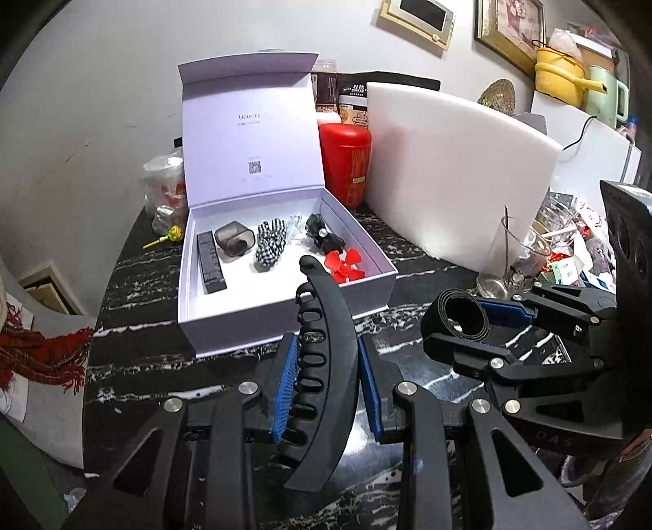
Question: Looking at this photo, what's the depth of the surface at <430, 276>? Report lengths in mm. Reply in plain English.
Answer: The surface at <430, 276> has a depth from the camera of 339 millimetres.

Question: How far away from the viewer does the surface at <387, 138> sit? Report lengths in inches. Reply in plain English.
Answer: The z-distance from the camera to the surface at <387, 138> is 13.9 inches.

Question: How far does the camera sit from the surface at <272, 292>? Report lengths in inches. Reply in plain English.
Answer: Measured from the camera, the surface at <272, 292> is 11.6 inches away.

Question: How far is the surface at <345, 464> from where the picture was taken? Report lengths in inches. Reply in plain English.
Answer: The depth of the surface at <345, 464> is 6.4 inches.

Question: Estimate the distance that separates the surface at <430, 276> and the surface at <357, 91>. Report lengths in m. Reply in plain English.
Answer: The straight-line distance between the surface at <430, 276> and the surface at <357, 91> is 0.390 metres.

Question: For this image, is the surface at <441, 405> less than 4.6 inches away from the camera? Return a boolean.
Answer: true

